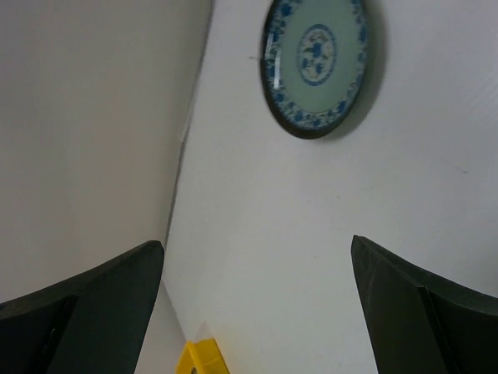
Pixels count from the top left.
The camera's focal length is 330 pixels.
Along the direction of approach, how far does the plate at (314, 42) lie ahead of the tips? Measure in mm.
I'd say 229 millimetres.
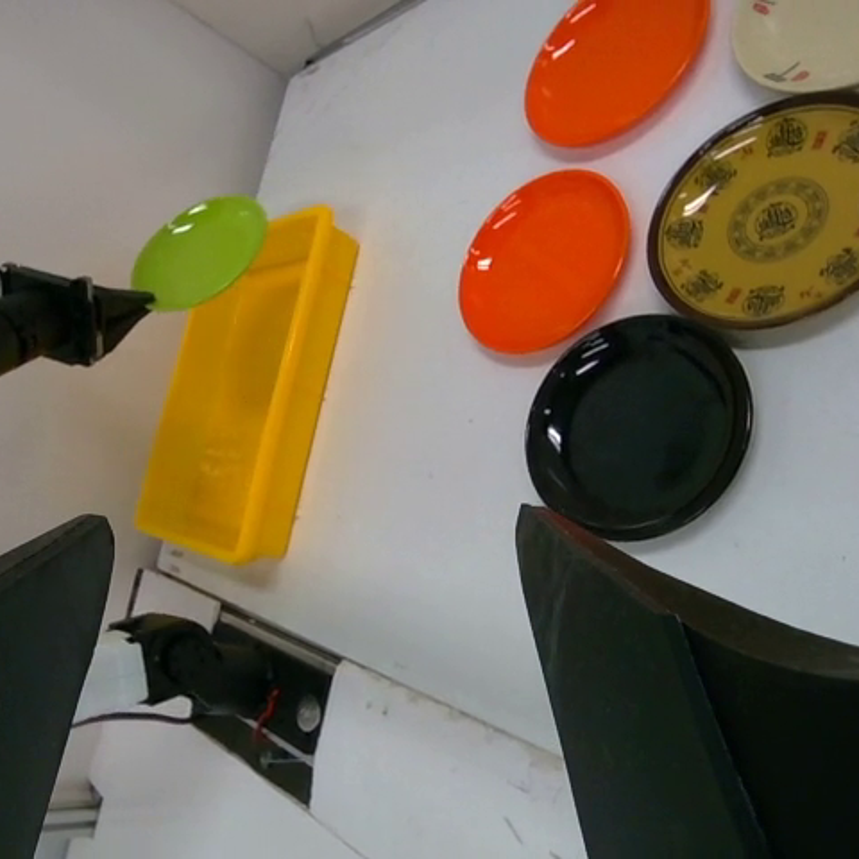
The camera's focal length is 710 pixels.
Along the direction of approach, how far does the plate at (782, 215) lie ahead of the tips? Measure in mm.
I'd say 290 millimetres.
